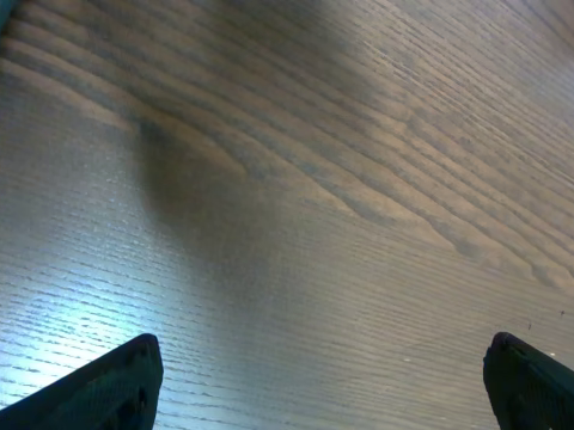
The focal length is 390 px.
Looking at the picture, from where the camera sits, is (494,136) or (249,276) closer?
(249,276)

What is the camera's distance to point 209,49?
0.718 ft

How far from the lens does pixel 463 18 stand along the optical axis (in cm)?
26.7

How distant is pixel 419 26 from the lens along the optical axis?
25.7 centimetres

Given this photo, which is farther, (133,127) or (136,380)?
(133,127)

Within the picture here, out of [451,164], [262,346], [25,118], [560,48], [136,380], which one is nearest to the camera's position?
[136,380]

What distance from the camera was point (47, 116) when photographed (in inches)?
7.80

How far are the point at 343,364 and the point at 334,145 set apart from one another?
0.141m

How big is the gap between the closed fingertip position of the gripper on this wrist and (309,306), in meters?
0.148

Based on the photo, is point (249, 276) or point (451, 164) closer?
point (249, 276)

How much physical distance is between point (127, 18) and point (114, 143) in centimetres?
6.5

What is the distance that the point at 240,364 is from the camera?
0.754ft

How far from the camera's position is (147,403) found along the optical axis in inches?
3.83

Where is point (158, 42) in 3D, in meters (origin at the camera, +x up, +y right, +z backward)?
(0.092, -0.068, -0.211)

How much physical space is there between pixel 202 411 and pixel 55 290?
0.103 meters

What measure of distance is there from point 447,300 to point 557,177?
144 mm

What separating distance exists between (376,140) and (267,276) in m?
0.111

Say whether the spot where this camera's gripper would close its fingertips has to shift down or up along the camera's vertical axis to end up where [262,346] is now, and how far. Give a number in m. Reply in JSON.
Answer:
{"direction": "down", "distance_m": 0.045}

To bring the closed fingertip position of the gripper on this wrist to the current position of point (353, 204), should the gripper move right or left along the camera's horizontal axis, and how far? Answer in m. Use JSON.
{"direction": "right", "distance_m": 0.036}

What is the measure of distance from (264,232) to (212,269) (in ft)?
0.119

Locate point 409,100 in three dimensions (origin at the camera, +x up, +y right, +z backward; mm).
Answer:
(77, 83, -256)

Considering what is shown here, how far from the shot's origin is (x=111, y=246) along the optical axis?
0.684ft

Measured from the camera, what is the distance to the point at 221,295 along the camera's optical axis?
0.225 metres

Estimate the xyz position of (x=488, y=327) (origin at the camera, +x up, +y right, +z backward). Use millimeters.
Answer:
(-86, 154, -283)

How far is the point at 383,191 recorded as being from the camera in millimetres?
253

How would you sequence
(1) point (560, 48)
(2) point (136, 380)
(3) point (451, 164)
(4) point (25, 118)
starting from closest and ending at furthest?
(2) point (136, 380) → (4) point (25, 118) → (3) point (451, 164) → (1) point (560, 48)

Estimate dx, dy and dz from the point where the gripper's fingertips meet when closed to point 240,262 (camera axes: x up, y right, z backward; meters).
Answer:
(0.007, -0.033, -0.133)
